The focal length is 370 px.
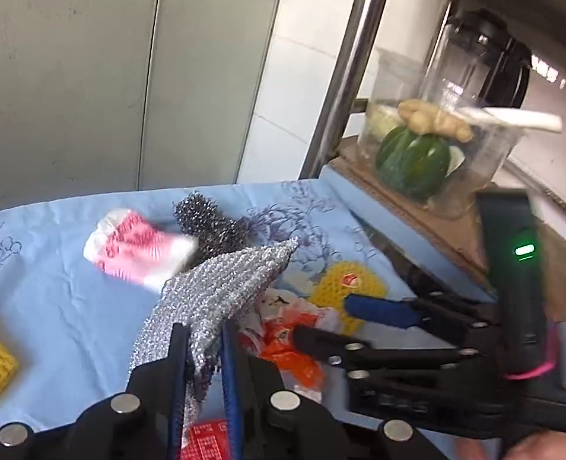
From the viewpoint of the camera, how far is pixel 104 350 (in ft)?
0.713

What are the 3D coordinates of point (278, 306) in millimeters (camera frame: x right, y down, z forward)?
(-3, 64, 303)

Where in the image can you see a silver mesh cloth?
(220, 289)

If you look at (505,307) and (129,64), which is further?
(129,64)

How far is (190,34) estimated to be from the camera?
0.730 m

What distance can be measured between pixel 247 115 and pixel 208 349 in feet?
3.326

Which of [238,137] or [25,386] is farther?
[238,137]

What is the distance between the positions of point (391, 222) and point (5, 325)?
1.388ft

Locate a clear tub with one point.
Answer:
(433, 148)

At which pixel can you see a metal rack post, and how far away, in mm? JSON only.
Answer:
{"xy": [356, 35], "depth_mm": 397}

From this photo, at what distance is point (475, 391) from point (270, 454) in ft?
0.364

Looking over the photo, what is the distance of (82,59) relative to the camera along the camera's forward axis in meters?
0.567

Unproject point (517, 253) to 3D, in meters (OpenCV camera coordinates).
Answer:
(0.098, 0.008, 0.128)

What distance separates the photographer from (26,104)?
0.525 metres

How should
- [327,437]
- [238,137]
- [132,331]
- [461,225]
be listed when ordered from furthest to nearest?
1. [238,137]
2. [461,225]
3. [132,331]
4. [327,437]

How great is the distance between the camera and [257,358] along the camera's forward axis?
9.9 cm

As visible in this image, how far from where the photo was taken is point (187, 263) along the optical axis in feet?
0.825

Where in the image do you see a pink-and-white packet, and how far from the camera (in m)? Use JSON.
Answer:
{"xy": [136, 247], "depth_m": 0.259}

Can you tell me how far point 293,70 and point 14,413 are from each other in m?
0.966

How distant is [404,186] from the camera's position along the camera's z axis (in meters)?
0.442

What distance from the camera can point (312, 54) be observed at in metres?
0.879
